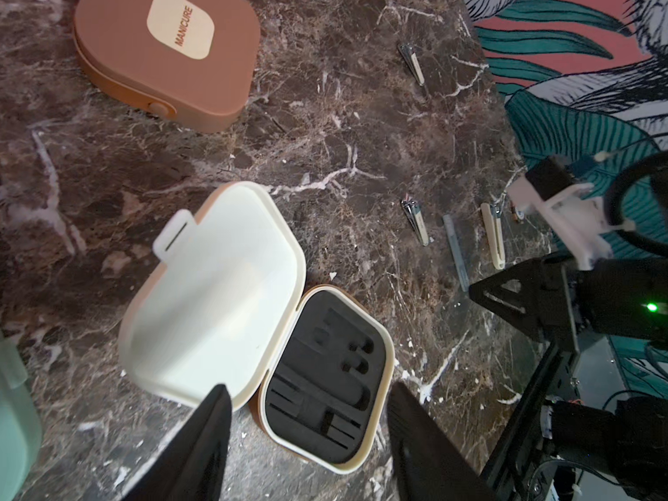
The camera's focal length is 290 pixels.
Current distance from fingertips to the cream case at (213,295) (centimeters)?
8.1 cm
Quick one: lateral offset from the jaws to the closed brown case at (167,45) (centimeters)?
Left: 9.1 cm
How much farther forward along the approach axis is the closed brown case at (167,45) than the fingertips (centimeters)?
16.1 cm
From the hand camera, give the closed brown case at (167,45)'s vertical offset from the gripper centerline. I need it in centimeters.
Up: 10.3 cm
